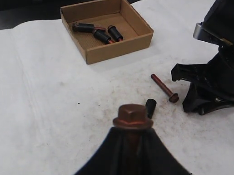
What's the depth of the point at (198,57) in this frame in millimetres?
Looks like 497mm.

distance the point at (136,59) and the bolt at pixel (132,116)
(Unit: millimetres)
Looks like 376mm.

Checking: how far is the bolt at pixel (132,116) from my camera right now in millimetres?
Looks like 108mm.

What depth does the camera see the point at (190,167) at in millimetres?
The depth is 334mm.

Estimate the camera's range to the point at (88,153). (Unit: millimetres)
About 336mm from the camera.

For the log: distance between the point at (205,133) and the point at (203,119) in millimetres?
Roughly 27mm in a straight line.

